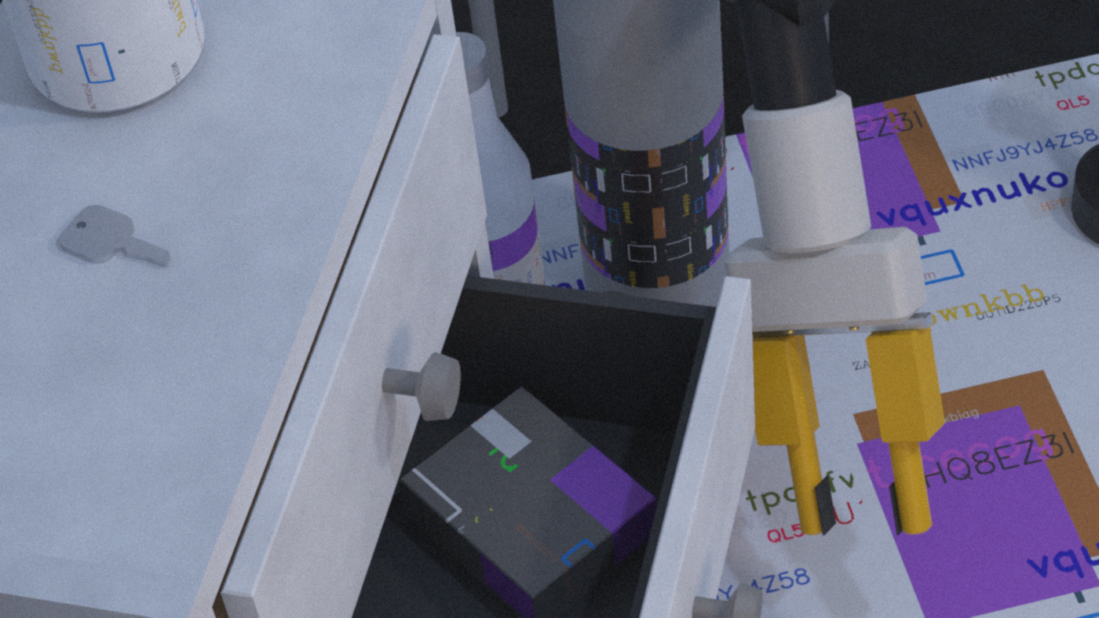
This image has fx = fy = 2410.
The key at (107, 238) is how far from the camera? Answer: 926 millimeters
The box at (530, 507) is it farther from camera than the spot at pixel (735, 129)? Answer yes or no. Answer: No
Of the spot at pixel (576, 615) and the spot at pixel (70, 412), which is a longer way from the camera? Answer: The spot at pixel (576, 615)
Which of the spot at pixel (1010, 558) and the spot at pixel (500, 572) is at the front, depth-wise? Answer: The spot at pixel (500, 572)
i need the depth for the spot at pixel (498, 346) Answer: 1159 millimeters
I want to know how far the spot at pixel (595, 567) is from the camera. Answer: 1114 millimeters
